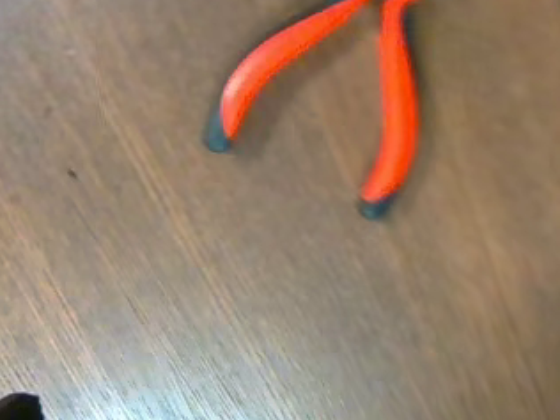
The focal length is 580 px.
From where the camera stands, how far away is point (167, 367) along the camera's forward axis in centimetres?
24.3

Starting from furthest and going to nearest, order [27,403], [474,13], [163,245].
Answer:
1. [163,245]
2. [474,13]
3. [27,403]

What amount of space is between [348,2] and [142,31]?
74mm

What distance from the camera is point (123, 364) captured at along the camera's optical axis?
243 millimetres

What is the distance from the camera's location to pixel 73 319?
0.783ft

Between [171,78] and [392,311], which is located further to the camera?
[392,311]

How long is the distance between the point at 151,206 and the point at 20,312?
7.1cm

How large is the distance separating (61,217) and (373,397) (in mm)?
148

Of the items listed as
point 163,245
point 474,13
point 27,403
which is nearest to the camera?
point 27,403

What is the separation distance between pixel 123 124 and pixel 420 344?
0.148 m

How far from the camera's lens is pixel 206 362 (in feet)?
0.794

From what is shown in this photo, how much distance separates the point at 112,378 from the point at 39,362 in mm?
30

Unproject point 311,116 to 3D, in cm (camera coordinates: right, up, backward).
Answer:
(1.2, 3.5, -21.6)

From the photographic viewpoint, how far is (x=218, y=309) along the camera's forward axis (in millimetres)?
236

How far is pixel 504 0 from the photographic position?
0.204 metres

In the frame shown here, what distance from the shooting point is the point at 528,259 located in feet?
0.746

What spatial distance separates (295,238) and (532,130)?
10.1 cm

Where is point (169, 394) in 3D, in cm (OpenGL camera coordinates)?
(-4.6, -7.8, -24.6)

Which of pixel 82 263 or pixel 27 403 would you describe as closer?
pixel 27 403

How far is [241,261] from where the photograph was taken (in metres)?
0.231

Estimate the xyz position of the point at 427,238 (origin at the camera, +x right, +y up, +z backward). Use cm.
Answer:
(5.9, -1.1, -22.6)

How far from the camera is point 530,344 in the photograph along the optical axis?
0.776 ft
